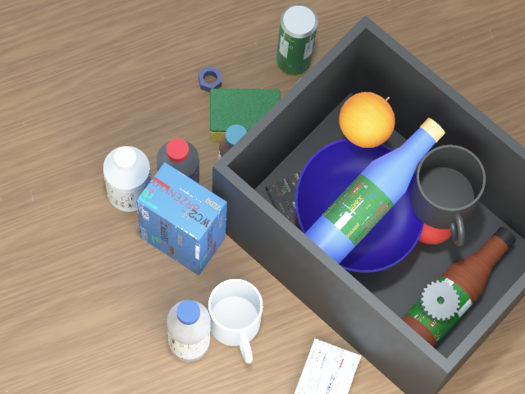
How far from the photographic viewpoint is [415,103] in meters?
2.093

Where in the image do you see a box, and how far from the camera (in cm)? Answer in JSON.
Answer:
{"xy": [181, 218], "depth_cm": 199.2}

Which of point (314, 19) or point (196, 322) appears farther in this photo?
point (314, 19)

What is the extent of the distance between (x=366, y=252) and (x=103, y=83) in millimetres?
474

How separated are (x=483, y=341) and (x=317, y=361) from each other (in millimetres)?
231

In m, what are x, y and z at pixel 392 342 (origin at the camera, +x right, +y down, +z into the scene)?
(0.168, 0.188, 1.949)

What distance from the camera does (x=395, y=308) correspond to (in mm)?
2125

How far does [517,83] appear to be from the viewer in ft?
7.392

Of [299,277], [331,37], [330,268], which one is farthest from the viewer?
[331,37]

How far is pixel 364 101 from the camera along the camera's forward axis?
200.9cm

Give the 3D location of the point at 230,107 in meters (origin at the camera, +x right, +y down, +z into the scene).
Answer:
(-0.046, -0.128, 2.177)

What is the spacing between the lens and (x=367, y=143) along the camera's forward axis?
6.624 ft

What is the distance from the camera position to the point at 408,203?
2.091m

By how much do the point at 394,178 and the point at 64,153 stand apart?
0.511 metres

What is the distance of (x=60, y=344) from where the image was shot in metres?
2.091

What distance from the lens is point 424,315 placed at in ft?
6.763

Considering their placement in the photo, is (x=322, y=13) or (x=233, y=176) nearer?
(x=233, y=176)

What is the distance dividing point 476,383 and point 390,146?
0.367 meters

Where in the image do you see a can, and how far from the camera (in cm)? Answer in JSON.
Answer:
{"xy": [296, 39], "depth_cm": 212.5}
